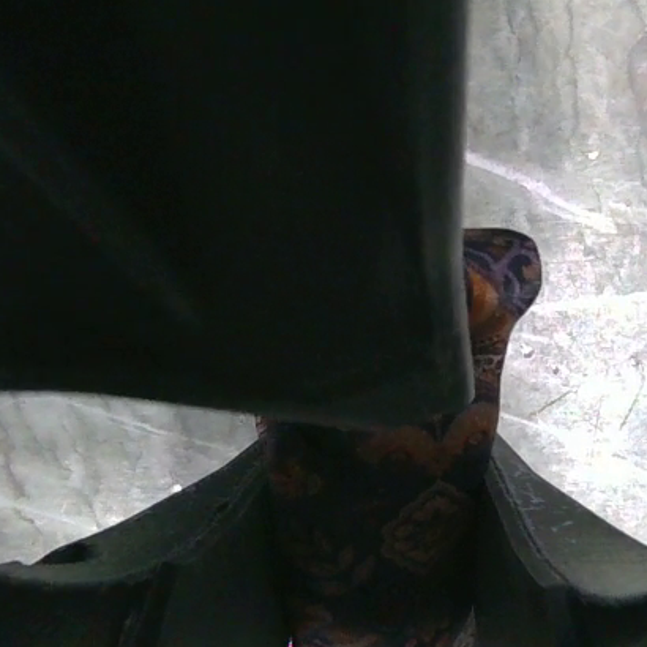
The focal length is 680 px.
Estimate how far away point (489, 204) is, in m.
0.147
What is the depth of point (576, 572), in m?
0.069
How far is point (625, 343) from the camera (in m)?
0.158
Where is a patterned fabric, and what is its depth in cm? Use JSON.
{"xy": [373, 489], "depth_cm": 10.4}
